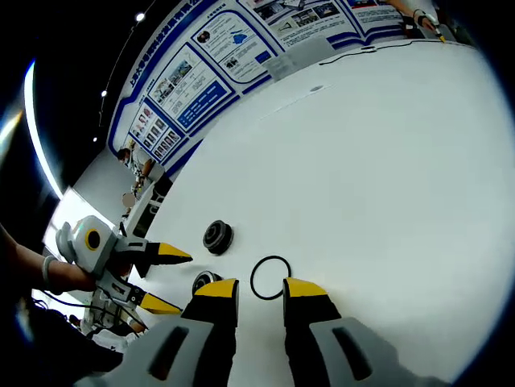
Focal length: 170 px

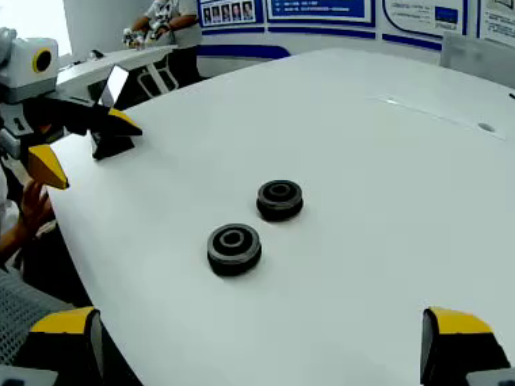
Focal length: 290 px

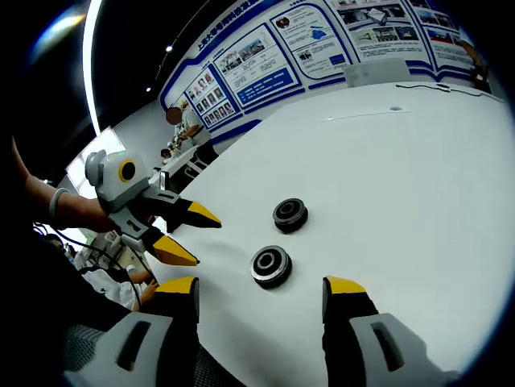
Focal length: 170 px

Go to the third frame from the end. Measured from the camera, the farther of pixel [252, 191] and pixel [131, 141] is pixel [131, 141].
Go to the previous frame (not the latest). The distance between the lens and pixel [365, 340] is 159mm.
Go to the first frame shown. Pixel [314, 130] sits 254mm from the camera.
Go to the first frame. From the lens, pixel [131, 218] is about 1610mm away.
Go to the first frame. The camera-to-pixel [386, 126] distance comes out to 159mm.
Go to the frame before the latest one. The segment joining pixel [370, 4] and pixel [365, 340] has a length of 2446mm.
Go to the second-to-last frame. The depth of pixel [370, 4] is 1809mm.
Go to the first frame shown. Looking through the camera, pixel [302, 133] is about 269mm away.
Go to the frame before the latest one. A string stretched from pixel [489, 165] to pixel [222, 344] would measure 395mm.
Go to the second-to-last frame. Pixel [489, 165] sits 303mm from the camera.
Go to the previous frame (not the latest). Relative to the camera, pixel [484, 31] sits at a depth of 1303mm.
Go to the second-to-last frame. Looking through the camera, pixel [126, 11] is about 3291mm away.
